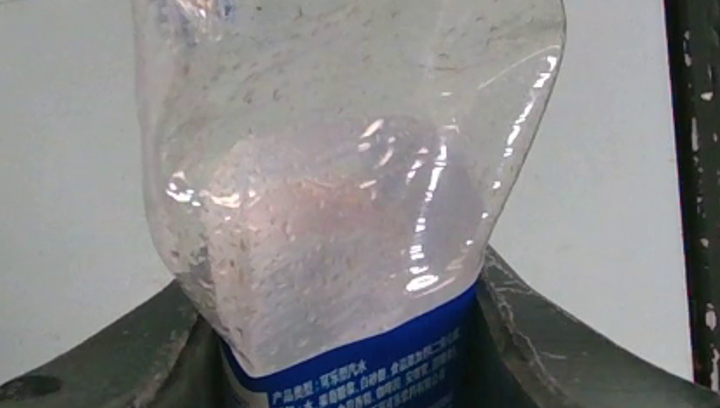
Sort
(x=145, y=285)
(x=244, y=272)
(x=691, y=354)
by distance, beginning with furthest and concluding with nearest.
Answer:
(x=145, y=285) → (x=691, y=354) → (x=244, y=272)

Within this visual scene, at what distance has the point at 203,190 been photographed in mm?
85

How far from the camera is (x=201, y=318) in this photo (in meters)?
0.098

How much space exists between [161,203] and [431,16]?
0.040m

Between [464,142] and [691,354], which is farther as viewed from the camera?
[691,354]

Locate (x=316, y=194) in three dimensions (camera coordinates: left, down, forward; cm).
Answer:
(0.5, -0.1, 9.0)

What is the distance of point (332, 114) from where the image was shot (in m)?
0.089

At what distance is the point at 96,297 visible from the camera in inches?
14.21

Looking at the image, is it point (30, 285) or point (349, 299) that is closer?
point (349, 299)

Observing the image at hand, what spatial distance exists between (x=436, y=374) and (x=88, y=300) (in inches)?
11.46

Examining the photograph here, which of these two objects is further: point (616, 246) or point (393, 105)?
point (616, 246)

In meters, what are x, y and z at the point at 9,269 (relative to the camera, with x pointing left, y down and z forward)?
(0.171, 0.031, 0.368)

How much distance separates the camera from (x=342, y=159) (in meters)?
0.090

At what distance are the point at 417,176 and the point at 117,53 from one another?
30.7 cm

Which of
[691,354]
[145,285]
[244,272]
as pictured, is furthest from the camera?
[145,285]

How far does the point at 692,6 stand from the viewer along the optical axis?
0.324 meters

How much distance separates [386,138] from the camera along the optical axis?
0.302ft

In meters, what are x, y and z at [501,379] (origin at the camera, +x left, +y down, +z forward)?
(-0.017, 0.021, 0.091)

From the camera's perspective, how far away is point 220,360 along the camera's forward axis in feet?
0.320

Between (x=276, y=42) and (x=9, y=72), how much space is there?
336 mm

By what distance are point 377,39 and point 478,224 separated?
30 mm

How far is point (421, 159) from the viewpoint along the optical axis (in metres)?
0.094
